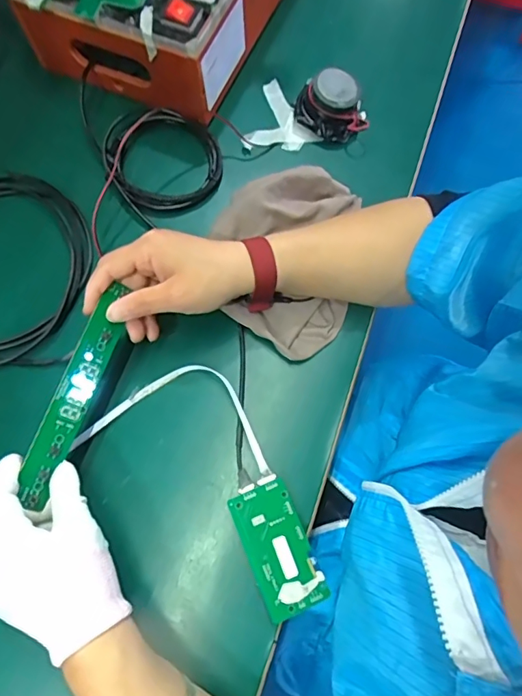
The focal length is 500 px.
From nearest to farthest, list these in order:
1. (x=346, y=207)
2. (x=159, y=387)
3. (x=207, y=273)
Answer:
1. (x=207, y=273)
2. (x=159, y=387)
3. (x=346, y=207)

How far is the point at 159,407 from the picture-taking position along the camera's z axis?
42.5 centimetres

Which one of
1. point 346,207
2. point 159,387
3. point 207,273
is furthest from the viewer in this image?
point 346,207

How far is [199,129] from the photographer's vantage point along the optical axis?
500 mm

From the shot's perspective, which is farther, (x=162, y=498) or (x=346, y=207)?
(x=346, y=207)

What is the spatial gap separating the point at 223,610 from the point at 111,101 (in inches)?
19.65

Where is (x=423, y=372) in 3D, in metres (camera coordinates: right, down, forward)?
(0.176, 0.026, 0.533)

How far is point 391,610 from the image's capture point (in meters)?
0.264

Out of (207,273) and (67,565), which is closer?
(67,565)

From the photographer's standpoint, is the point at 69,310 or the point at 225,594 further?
the point at 69,310

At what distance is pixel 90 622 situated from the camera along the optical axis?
325 mm

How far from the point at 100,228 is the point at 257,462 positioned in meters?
0.273

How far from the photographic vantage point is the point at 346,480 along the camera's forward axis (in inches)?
18.55

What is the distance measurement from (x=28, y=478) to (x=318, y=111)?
41.1 cm

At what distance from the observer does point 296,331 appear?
0.439m

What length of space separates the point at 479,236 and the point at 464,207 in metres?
0.054

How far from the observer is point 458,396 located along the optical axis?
1.049ft

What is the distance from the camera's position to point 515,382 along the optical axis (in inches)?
10.63

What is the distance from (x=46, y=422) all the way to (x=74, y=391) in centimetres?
2.9

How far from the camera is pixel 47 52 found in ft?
1.639

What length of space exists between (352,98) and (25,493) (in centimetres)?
44.5

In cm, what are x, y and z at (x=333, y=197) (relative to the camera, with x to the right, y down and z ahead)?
(6.8, -14.3, 47.0)

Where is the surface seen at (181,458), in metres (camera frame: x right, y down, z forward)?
(-0.067, 0.093, 0.417)
